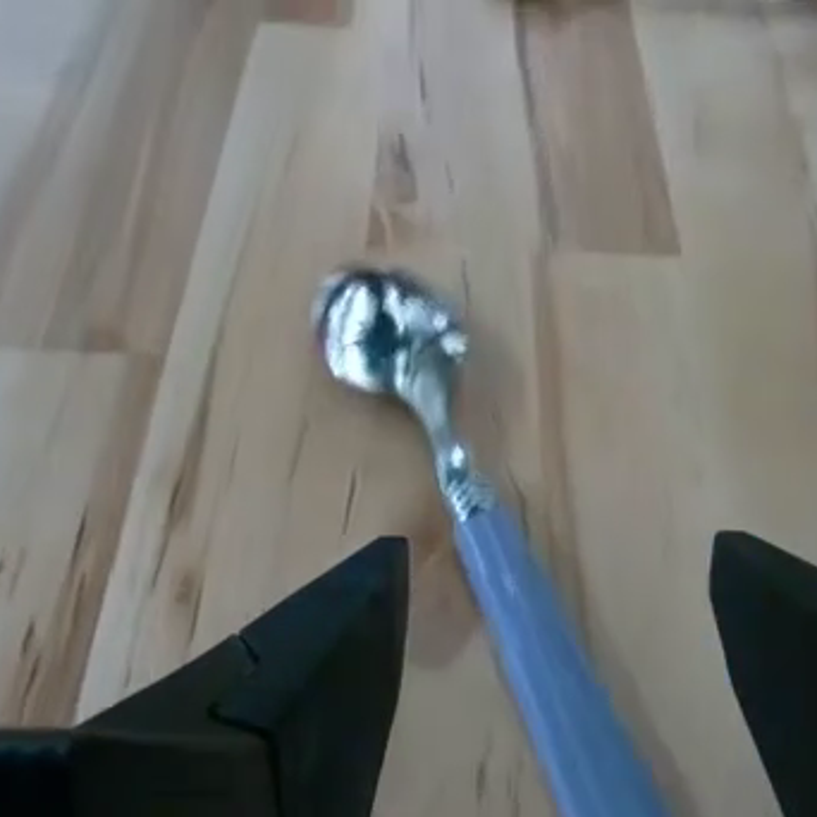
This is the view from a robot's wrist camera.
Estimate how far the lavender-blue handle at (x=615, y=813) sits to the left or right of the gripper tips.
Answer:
10 mm right
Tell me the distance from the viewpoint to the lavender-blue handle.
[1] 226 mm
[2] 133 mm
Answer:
[2]
